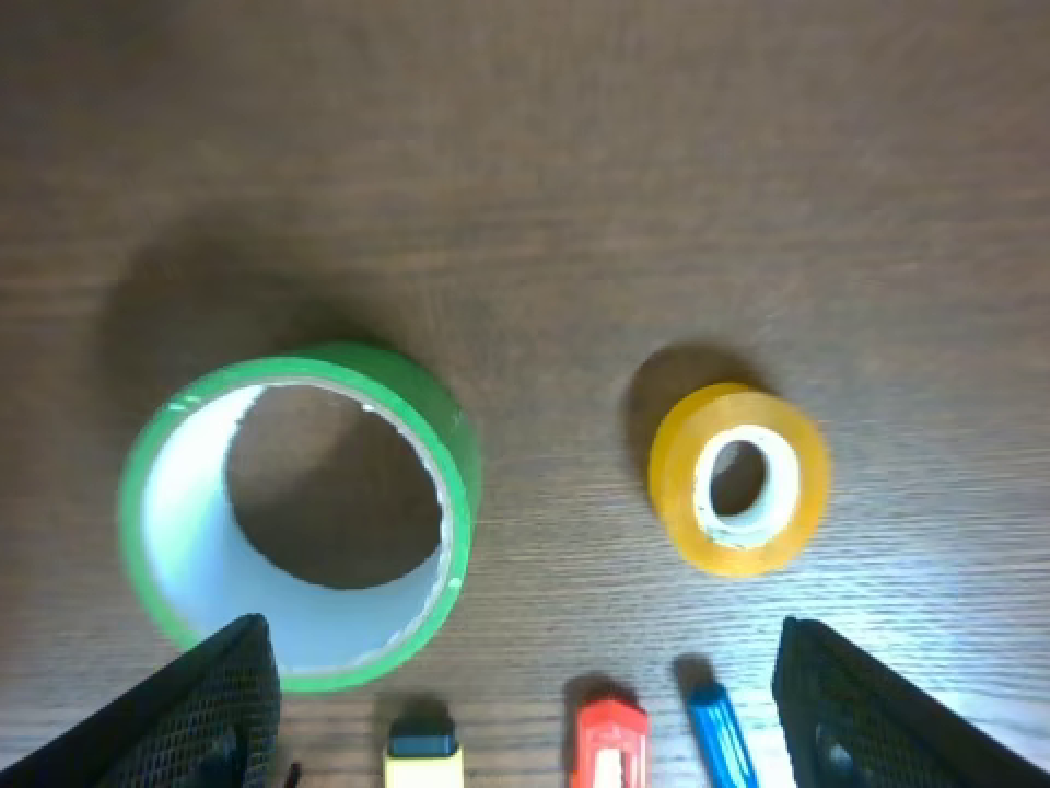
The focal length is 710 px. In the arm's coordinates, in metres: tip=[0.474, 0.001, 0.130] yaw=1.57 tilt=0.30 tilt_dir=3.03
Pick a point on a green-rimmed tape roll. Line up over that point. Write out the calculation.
Green-rimmed tape roll: pixel (346, 633)
Spot straight below the gripper: (520, 444)
Gap right in the picture ≈ -0.050 m
Gap up in the picture ≈ -0.049 m
Picture right, in the arm's axes = (cos(yaw), sin(yaw)) = (cos(1.57), sin(1.57)) = (0.001, 1.000)
Picture up, in the arm's axes = (-sin(yaw), cos(yaw)) = (-1.000, 0.001)
Move = gap right · picture right + gap up · picture up = -0.050 · (0.001, 1.000) + (-0.049) · (-1.000, 0.001) = (0.049, -0.050) m
New position = tip + move = (0.474, 0.001) + (0.049, -0.050) = (0.523, -0.049) m
Distance to move = √(0.049² + (-0.050)²) = 0.070 m
Already lined up (within 0.02 m)? 0.070 ≥ 0.02, so no
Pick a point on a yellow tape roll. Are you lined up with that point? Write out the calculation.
Yellow tape roll: pixel (740, 546)
Spot straight below the gripper: (520, 444)
Gap right in the picture ≈ 0.067 m
Gap up in the picture ≈ -0.029 m
Picture right, in the arm's axes = (cos(yaw), sin(yaw)) = (cos(1.57), sin(1.57)) = (0.001, 1.000)
Picture up, in the arm's axes = (-sin(yaw), cos(yaw)) = (-1.000, 0.001)
Move = gap right · picture right + gap up · picture up = 0.067 · (0.001, 1.000) + (-0.029) · (-1.000, 0.001) = (0.029, 0.067) m
New position = tip + move = (0.474, 0.001) + (0.029, 0.067) = (0.503, 0.068) m
Distance to move = √(0.029² + 0.067²) = 0.073 m
Lined up (within 0.02 m)? 0.073 ≥ 0.02, so no
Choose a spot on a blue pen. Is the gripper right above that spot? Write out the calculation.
Blue pen: pixel (709, 703)
Spot straight below the gripper: (520, 444)
Gap right in the picture ≈ 0.062 m
Gap up in the picture ≈ -0.085 m
Picture right, in the arm's axes = (cos(yaw), sin(yaw)) = (cos(1.57), sin(1.57)) = (0.001, 1.000)
Picture up, in the arm's axes = (-sin(yaw), cos(yaw)) = (-1.000, 0.001)
Move = gap right · picture right + gap up · picture up = 0.062 · (0.001, 1.000) + (-0.085) · (-1.000, 0.001) = (0.085, 0.062) m
New position = tip + move = (0.474, 0.001) + (0.085, 0.062) = (0.559, 0.063) m
Distance to move = √(0.085² + 0.062²) = 0.105 m
Lined up (within 0.02 m)? 0.105 ≥ 0.02, so no
